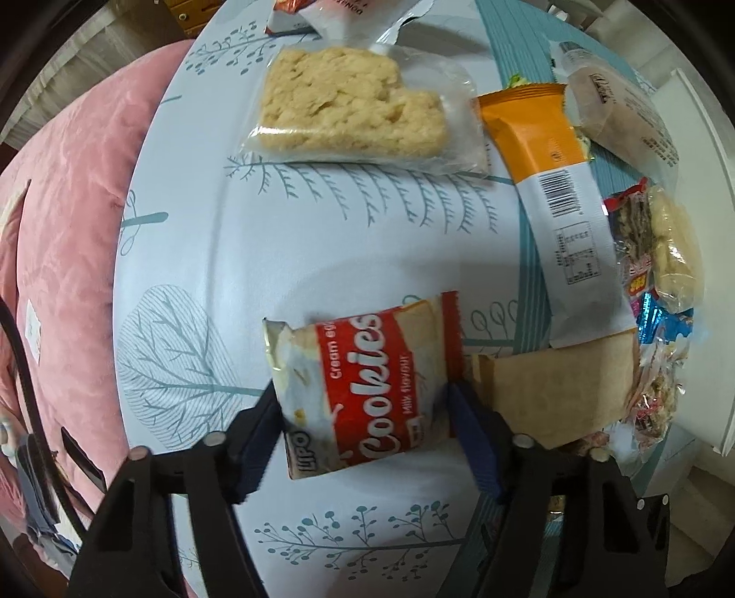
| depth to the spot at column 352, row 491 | 120 mm |
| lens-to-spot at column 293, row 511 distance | 120 mm |
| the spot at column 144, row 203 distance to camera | 115 mm |
